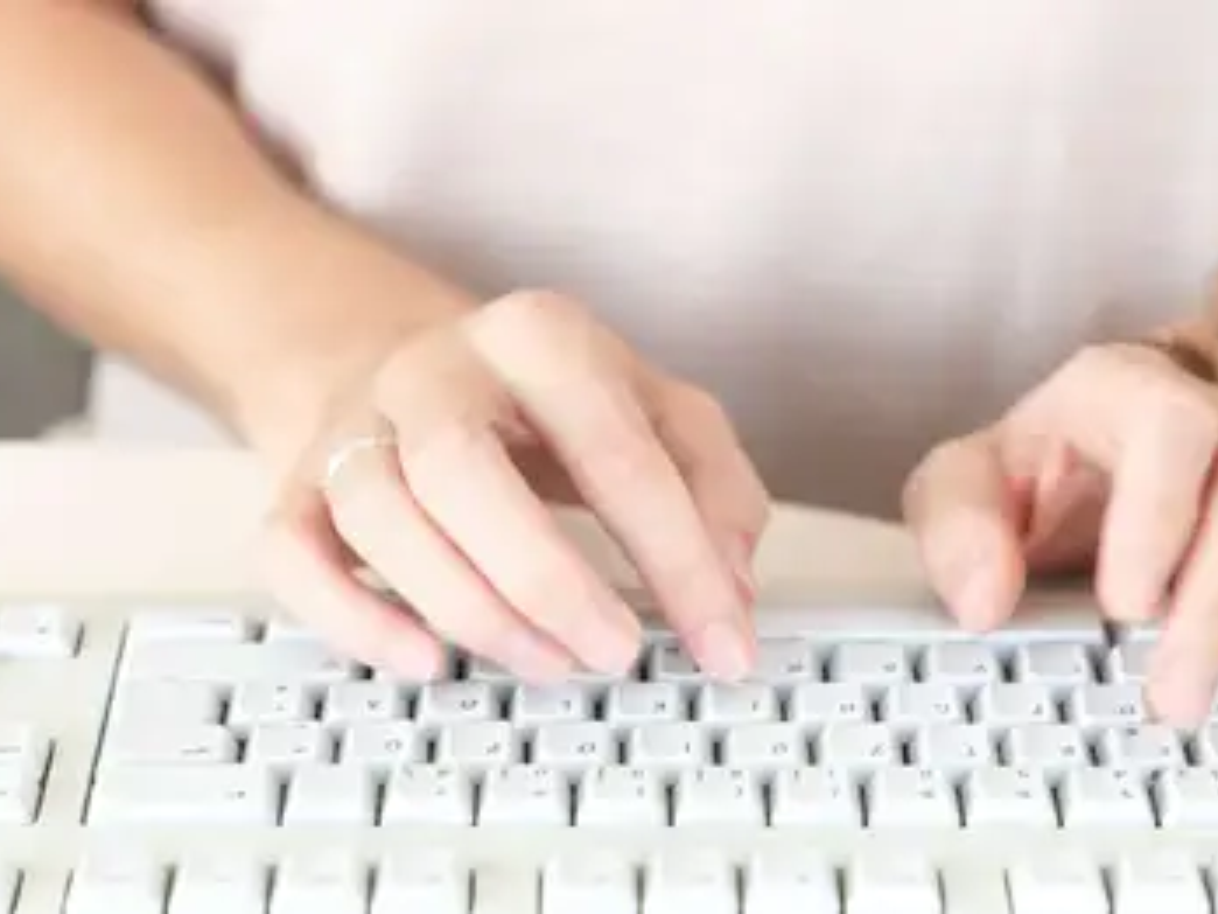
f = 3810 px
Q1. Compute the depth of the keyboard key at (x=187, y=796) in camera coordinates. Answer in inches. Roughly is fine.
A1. 29

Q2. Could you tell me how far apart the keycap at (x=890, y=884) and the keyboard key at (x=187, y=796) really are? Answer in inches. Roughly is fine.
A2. 5

